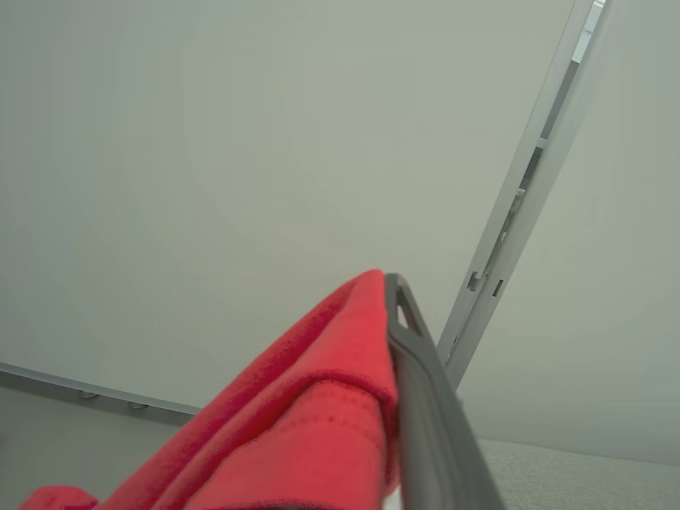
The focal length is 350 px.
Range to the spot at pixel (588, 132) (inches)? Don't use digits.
twenty-two inches
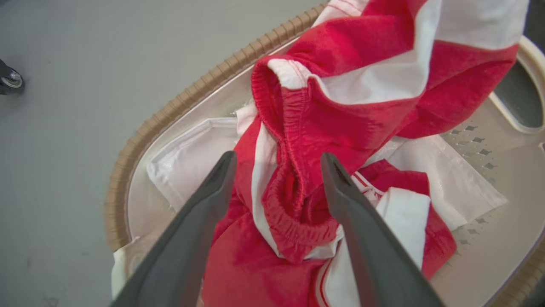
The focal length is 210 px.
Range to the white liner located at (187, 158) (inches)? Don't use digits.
six inches
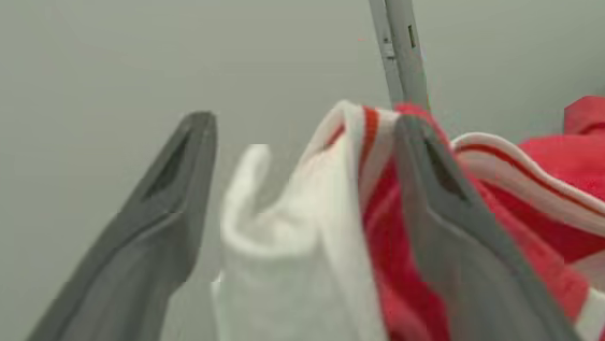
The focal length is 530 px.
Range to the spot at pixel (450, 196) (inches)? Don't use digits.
three inches
